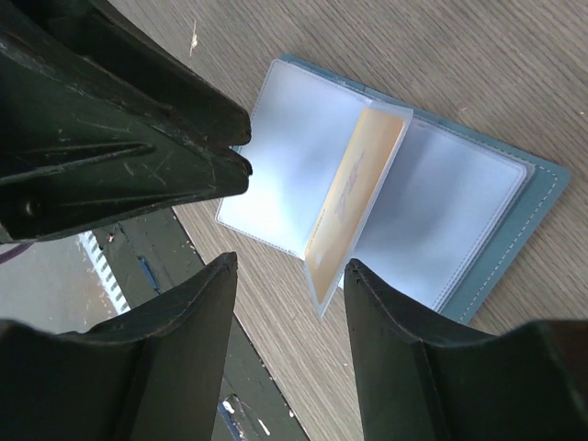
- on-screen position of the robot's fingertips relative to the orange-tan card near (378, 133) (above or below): Below
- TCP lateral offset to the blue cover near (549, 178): Right: 4.3 in
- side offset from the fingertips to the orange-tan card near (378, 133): Right: 1.5 in
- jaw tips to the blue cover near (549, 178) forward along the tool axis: 1.1 in
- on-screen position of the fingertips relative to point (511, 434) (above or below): Above
